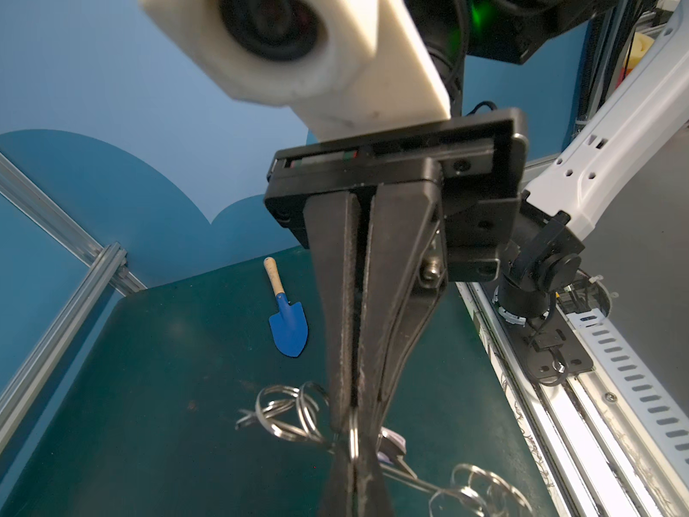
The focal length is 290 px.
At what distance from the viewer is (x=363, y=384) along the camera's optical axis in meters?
0.086

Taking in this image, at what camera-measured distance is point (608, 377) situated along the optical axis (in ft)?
1.016

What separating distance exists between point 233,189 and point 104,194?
23.2cm

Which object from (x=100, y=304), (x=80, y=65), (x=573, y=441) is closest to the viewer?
(x=573, y=441)

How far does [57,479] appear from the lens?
0.395m

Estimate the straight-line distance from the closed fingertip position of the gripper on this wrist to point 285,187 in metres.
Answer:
0.096

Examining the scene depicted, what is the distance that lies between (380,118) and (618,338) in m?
0.413

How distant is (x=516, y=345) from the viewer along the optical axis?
349 millimetres

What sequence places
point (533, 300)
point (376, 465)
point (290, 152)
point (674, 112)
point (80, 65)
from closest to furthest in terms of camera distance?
1. point (376, 465)
2. point (290, 152)
3. point (674, 112)
4. point (533, 300)
5. point (80, 65)

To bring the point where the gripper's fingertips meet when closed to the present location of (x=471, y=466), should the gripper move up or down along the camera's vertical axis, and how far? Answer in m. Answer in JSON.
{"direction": "down", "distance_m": 0.142}

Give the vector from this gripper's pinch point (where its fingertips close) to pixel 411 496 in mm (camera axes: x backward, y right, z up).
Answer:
(-188, 69, -169)

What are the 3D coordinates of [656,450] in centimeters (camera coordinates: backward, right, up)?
(-25.5, 30.1, -17.1)

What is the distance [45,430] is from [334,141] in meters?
0.660

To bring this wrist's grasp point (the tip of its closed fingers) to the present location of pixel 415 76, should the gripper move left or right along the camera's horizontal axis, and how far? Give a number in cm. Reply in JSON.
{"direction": "right", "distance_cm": 2.1}

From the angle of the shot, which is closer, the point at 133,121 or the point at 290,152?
the point at 290,152

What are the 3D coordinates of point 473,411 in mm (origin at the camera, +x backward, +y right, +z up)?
(-319, 150, -166)

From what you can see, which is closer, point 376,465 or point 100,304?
point 376,465

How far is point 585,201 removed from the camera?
0.270 metres

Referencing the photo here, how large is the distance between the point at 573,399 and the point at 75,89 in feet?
2.548

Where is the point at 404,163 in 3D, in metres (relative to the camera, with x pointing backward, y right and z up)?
(-0.105, 0.021, 0.030)

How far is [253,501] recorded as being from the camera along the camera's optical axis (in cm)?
31.1

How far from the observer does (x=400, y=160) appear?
0.107m

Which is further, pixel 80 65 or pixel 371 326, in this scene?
pixel 80 65

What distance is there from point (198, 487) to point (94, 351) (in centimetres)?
39.1

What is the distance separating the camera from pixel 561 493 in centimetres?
25.2

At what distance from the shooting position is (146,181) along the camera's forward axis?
55.7cm

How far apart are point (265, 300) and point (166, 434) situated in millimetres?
234
